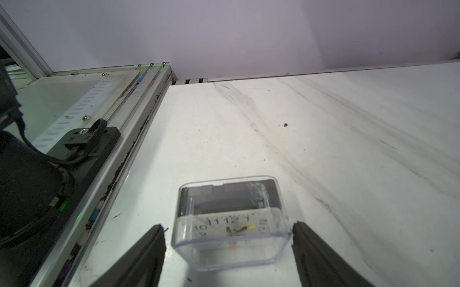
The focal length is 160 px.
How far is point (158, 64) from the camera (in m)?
0.37
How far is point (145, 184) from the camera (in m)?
0.16
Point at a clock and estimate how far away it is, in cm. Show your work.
Location: (232, 230)
Opposite edges: (173, 229), (287, 217)
Size in pixels = √((287 - 173)² + (229 - 217)²) = 115 px
True size ≈ 5.8 cm
Distance = focal length × true size / size in pixels = 160 × 5.8 / 115 = 8.1 cm
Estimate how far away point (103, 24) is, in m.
0.32
